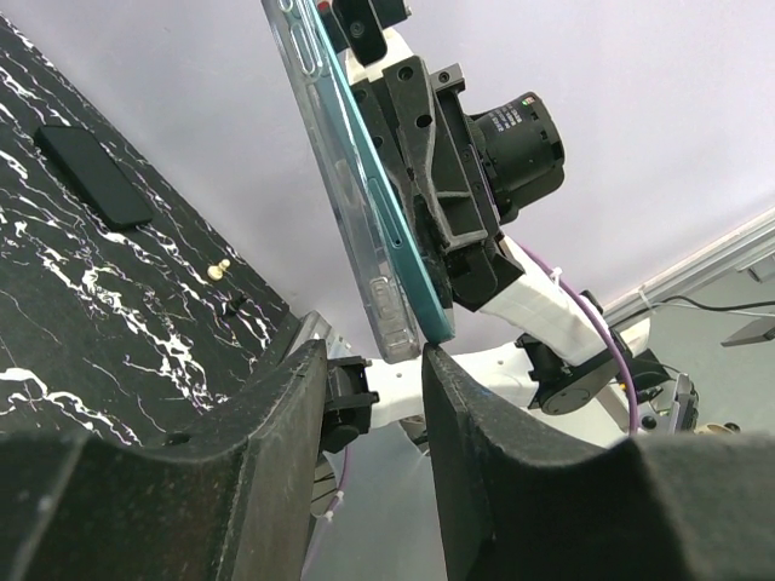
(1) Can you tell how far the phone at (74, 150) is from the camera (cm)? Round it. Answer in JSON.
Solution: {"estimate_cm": 58}
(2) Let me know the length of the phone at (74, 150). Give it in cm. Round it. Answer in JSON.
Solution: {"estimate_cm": 15}
